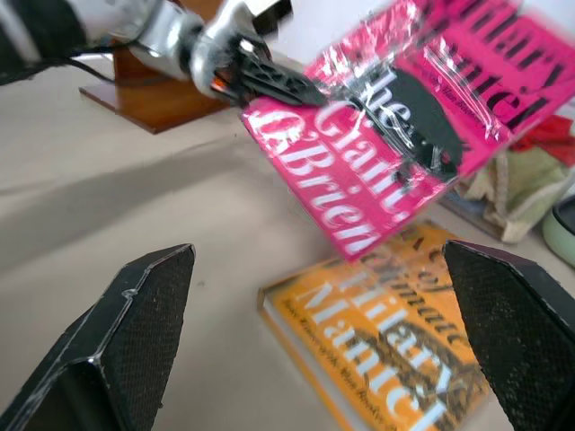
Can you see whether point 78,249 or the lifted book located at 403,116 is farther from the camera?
Point 78,249 is deeper.
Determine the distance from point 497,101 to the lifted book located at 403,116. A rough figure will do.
approx 63 millimeters
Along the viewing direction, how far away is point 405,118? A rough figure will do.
259 millimeters.
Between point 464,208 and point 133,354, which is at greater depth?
Point 464,208.
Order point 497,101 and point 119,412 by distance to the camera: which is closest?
Looks like point 119,412.
